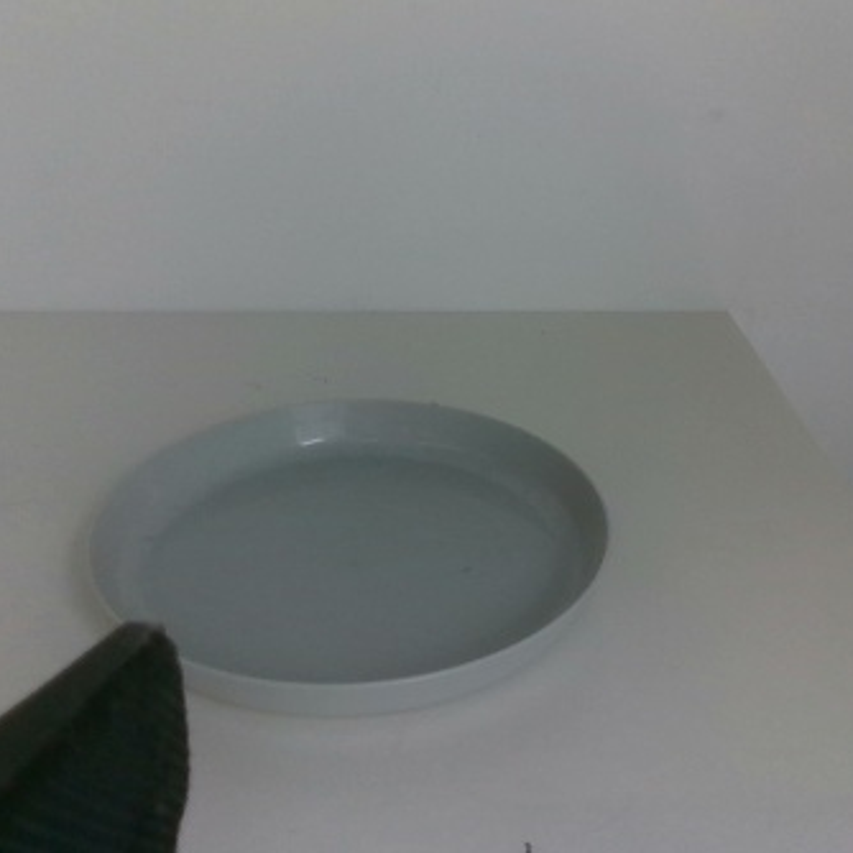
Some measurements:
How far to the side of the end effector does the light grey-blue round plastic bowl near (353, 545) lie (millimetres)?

54 millimetres to the left

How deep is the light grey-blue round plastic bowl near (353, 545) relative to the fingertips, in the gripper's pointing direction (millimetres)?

About 290 millimetres

